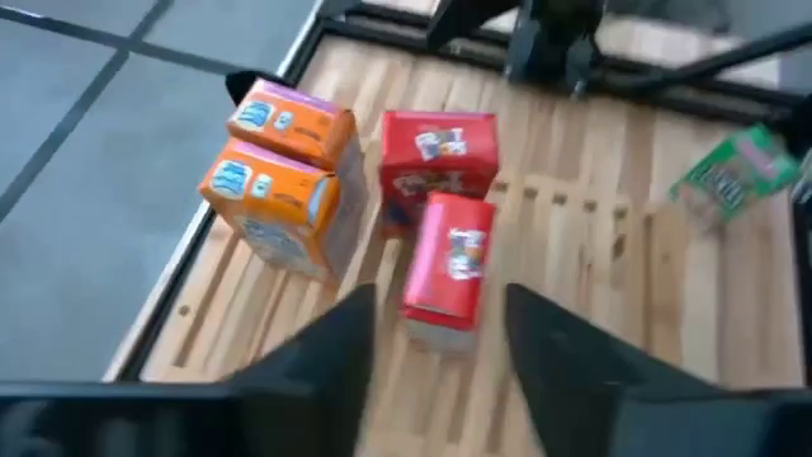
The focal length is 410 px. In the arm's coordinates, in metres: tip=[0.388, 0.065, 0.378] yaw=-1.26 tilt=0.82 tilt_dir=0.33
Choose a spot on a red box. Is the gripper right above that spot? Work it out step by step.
Red box: at (447, 265)
Spot straight below the gripper: (429, 392)
Offset right in the image: about 0.008 m
Offset up in the image: about 0.047 m
Image right, in the arm's axes = (cos(yaw), sin(yaw)) = (cos(-1.26), sin(-1.26)) = (0.306, -0.952)
Image up, in the arm's axes = (-sin(yaw), cos(yaw)) = (0.952, 0.306)
Move = offset right * image right + offset up * image up = 0.008 * (0.306, -0.952) + 0.047 * (0.952, 0.306) = (0.047, 0.007) m
Target = tip + move = (0.388, 0.065) + (0.047, 0.007) = (0.435, 0.072) m
Distance to move = sqrt(0.047^2 + 0.007^2) = 0.048 m
Lined up (within 0.02 m)? 0.048 >= 0.02, so no
